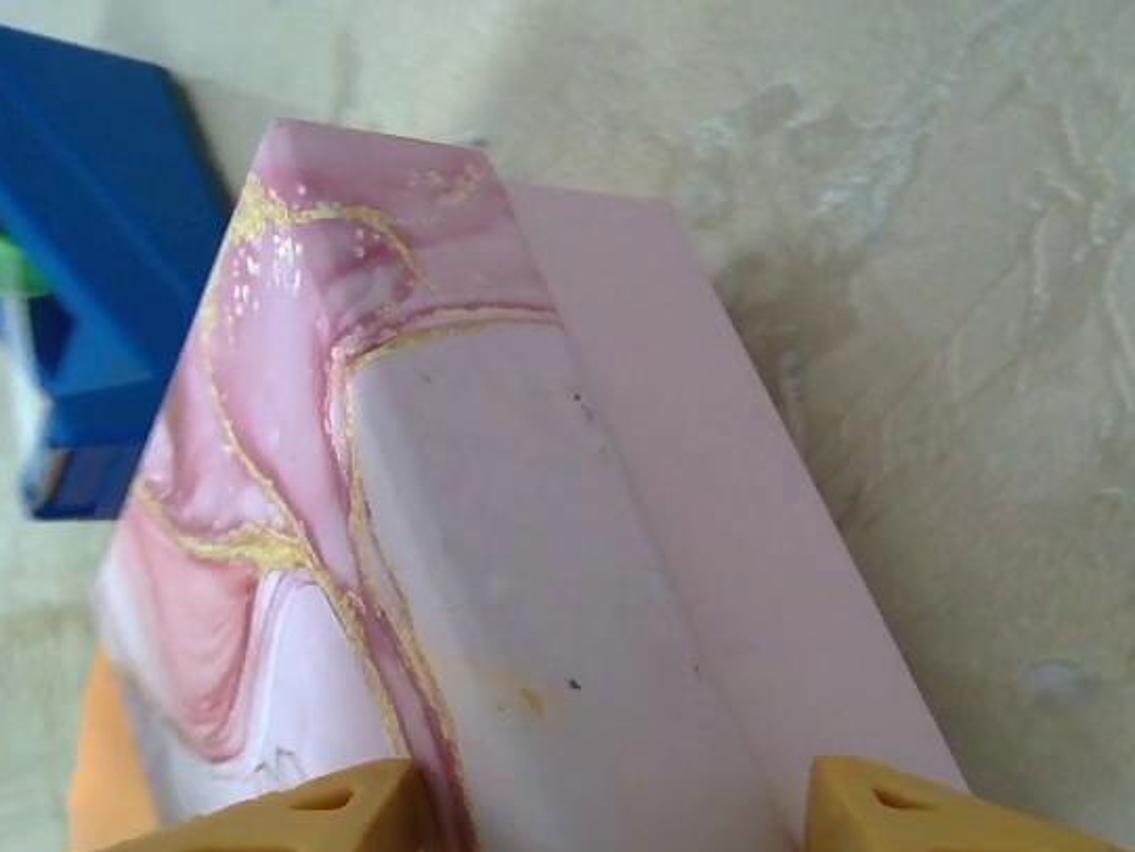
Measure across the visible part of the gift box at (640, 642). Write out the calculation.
Actual span ≈ 14.1 cm
Endpoints: (143, 456), (948, 758)
Apparent span = √((948 − 143)² + (758 − 456)²) = 860 px
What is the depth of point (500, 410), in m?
0.097
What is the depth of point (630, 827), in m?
0.083
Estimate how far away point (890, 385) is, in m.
0.137
